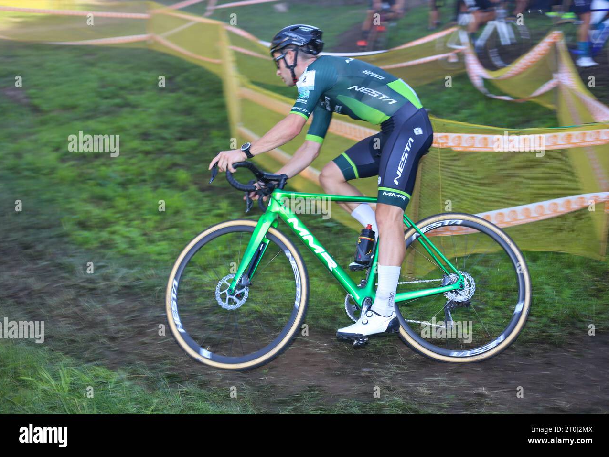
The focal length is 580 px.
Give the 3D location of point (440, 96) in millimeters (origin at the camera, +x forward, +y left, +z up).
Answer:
(7633, -1780, 1720)

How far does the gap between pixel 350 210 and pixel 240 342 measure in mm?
1323

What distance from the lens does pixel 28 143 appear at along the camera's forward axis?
6.86 m

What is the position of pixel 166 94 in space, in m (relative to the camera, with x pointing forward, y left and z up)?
(7.94, 1.87, 1.82)

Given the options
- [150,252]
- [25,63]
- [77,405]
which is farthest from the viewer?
[25,63]

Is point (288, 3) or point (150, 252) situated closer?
point (150, 252)

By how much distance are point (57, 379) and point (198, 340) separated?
3.34 feet

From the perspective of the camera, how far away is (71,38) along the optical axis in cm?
931

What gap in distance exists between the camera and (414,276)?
4.77 meters

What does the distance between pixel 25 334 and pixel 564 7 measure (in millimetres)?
8438

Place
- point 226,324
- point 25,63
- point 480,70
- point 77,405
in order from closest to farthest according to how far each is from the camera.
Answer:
1. point 77,405
2. point 226,324
3. point 480,70
4. point 25,63

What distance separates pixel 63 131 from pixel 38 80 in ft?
5.41

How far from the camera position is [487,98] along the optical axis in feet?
24.1

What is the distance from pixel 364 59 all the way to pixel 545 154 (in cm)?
248

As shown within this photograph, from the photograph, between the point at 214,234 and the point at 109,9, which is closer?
the point at 214,234

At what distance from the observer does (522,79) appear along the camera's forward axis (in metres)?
6.60

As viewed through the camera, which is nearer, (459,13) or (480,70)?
(480,70)

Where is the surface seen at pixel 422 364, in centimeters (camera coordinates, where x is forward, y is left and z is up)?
(430, -87, -100)

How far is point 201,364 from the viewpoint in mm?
4130

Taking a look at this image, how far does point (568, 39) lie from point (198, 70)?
5.47m

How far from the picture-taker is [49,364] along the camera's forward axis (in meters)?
4.13

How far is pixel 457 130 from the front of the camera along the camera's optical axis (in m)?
4.80

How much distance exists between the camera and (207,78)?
27.0 ft
